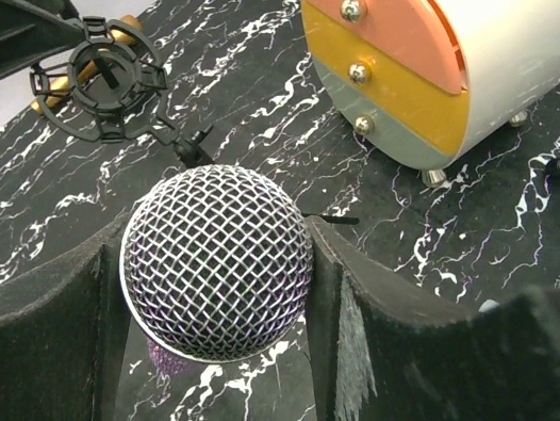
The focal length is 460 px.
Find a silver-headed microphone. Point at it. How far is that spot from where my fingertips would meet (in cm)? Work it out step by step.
Where the fingertips would meet: pixel (220, 224), depth ~ 14.9 cm
Silver-headed microphone: pixel (216, 244), depth ~ 10.0 cm
Ahead = object depth - fingertip depth = 10.0 - 14.9 = -4.9 cm
Right of the fingertips ~ 0.2 cm
Down from the fingertips ~ -0.1 cm
Distance = sqrt(ahead**2 + right**2 + down**2) = sqrt((-4.9)**2 + 0.2**2 + (-0.1)**2) = 4.9 cm
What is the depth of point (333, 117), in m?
0.607
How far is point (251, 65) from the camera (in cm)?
71.1
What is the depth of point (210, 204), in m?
0.106
